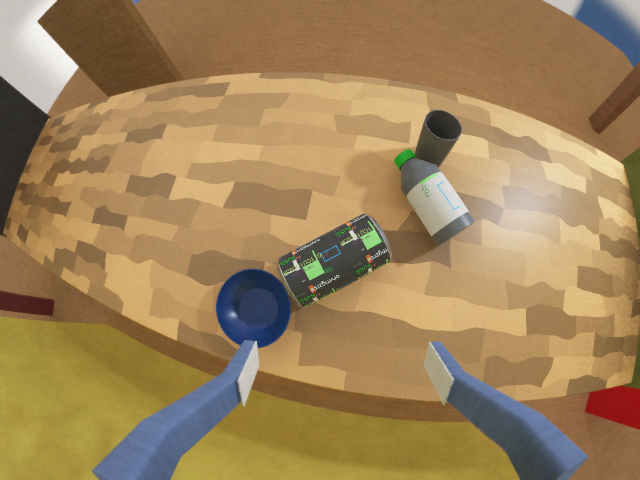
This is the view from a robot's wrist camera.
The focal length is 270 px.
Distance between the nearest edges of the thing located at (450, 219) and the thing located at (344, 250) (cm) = 6.1
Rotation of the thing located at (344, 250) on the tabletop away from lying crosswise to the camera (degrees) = 27
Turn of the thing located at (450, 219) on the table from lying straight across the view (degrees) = 62
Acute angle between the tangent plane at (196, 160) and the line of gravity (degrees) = 90
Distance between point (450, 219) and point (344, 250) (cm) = 13.1
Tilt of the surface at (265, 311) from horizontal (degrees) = 0
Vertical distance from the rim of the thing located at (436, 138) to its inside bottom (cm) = 7.9
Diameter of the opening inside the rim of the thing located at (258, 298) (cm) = 9.6
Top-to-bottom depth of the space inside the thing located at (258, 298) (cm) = 2.5
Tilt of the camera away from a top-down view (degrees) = 16
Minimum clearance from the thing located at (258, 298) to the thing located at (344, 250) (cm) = 0.6
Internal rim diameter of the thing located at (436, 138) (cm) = 4.8
